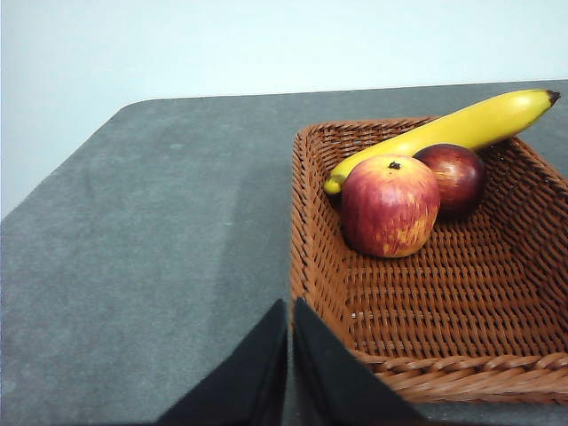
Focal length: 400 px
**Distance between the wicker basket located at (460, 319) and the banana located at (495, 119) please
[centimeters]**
It comes to 17.5 centimeters.

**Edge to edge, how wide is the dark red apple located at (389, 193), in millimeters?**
It's about 67 millimeters across.

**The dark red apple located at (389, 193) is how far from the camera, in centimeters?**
Estimated at 27.0 centimeters.

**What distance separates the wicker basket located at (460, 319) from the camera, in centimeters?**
Its depth is about 25.6 centimeters.

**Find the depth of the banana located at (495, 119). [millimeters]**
Around 333 millimeters.

